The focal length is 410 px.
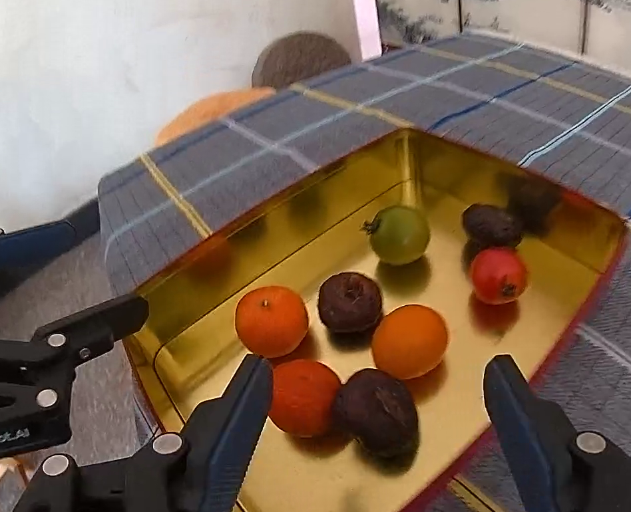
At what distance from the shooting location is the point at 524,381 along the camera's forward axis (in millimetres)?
88

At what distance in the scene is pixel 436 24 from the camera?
131.9 cm

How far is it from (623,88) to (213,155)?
1.675 feet

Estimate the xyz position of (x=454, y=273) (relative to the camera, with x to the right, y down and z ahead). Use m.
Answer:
(0.083, 0.011, 0.236)

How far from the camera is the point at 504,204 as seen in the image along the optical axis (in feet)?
0.80

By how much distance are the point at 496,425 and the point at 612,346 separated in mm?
136

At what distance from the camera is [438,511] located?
142 millimetres

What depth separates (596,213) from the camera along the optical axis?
0.18 meters

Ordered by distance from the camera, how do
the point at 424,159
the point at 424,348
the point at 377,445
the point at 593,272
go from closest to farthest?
the point at 377,445 < the point at 424,348 < the point at 593,272 < the point at 424,159

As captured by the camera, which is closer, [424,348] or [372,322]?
[424,348]

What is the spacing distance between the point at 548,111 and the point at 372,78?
0.759 feet

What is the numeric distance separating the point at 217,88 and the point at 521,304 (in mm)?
1613

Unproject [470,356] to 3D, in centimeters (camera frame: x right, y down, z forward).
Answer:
(7.8, 5.1, 19.4)

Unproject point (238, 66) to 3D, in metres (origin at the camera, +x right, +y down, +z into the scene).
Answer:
(-0.336, -0.772, 1.543)

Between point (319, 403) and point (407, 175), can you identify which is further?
point (407, 175)

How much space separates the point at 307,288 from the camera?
25.2 centimetres

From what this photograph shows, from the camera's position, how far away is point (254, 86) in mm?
1556

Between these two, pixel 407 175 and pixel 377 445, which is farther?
pixel 407 175

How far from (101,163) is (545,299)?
168.0cm

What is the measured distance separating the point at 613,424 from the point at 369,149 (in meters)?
0.22

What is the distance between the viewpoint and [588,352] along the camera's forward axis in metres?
0.17

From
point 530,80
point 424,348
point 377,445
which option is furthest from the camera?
point 530,80

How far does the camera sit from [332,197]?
0.896 ft
